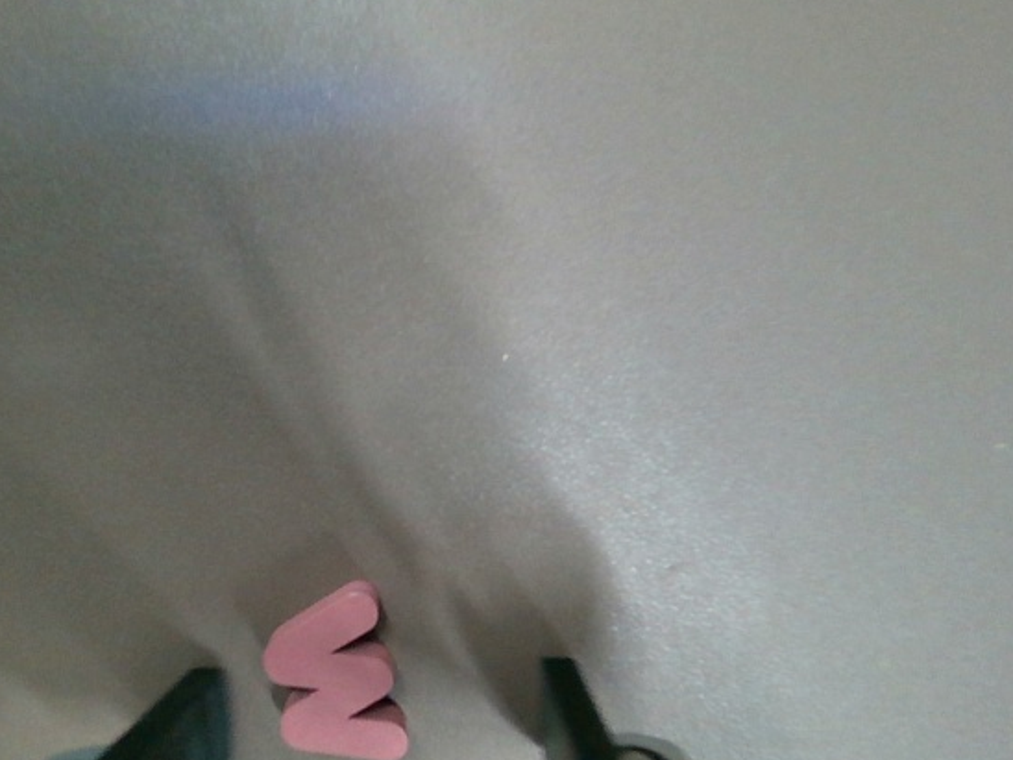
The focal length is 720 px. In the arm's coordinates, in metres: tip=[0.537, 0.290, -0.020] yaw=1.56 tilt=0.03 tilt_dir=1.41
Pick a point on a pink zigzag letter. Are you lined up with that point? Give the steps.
Pink zigzag letter: pixel (341, 714)
Where the gripper would land: (382, 681)
Offset right in the image ~ -0.007 m
Offset up in the image ~ 0.005 m (measured parallel to the ground, though from here the point appears below the landing spot)
Image right, in the arm's axes = (cos(yaw), sin(yaw)) = (cos(1.56), sin(1.56)) = (0.011, 1.000)
Image up, in the arm's axes = (-sin(yaw), cos(yaw)) = (-1.000, 0.011)
Move = offset right * image right + offset up * image up = -0.007 * (0.011, 1.000) + 0.005 * (-1.000, 0.011) = (-0.005, -0.007) m
Goal = tip + move = (0.537, 0.290) + (-0.005, -0.007) = (0.532, 0.283) m
Length of the move = sqrt((-0.005)**2 + (-0.007)**2) = 0.009 m
Lined up (within 0.02 m)? 0.009 < 0.02, so yes
